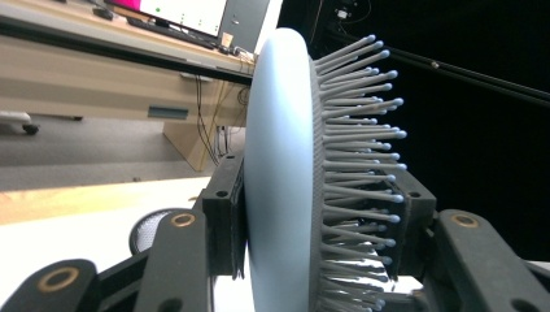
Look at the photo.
Need depth of point (x=48, y=126) from the camera.
[1] 2.6 m
[2] 1.7 m
[3] 1.1 m
2

Depth reading at point (x=455, y=168)?
[1] 1.8 m
[2] 1.0 m
2

How much distance separates the camera from point (x=157, y=79)?
[1] 1.4 m
[2] 0.8 m
1

What is the depth value of point (x=199, y=167)?
[1] 1.8 m
[2] 0.9 m
1

